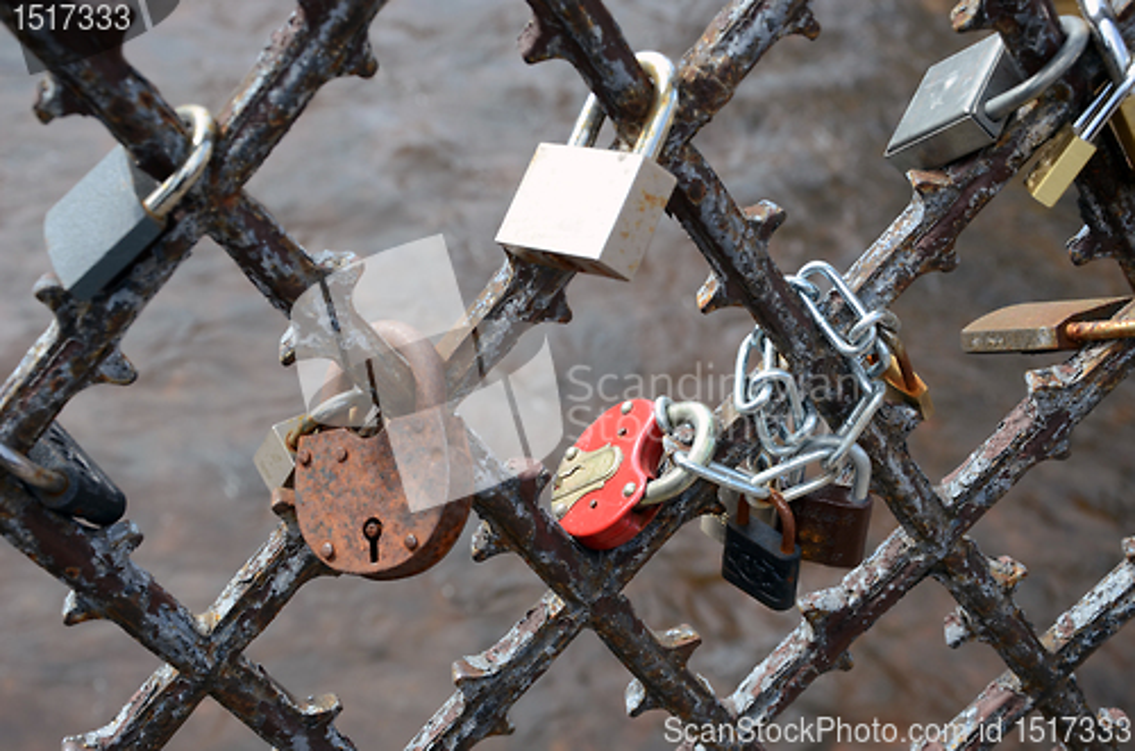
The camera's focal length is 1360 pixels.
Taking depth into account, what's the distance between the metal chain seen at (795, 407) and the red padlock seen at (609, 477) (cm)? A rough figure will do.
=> 9
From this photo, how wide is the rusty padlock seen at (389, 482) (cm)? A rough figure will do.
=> 7
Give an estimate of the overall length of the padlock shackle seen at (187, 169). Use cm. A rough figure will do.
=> 4
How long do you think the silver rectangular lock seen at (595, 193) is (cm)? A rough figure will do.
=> 8
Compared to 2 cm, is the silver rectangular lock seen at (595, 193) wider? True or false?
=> true
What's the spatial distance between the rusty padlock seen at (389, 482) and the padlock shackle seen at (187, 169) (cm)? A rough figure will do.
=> 14
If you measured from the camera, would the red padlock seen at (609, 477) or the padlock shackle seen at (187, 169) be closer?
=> padlock shackle
